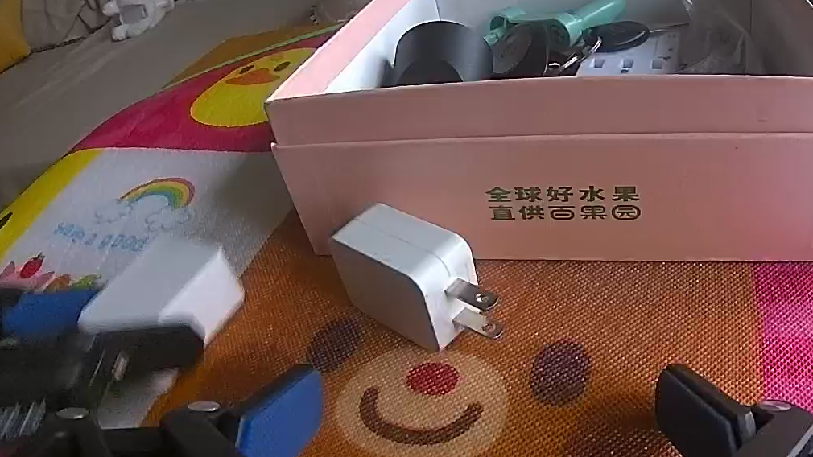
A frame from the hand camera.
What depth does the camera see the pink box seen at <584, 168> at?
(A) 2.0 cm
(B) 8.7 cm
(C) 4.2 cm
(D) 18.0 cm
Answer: (D)
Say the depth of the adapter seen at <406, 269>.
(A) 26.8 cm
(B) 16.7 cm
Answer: (B)
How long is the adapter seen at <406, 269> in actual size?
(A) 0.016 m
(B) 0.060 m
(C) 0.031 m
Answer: (B)
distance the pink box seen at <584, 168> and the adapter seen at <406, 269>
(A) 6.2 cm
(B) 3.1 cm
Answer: (A)
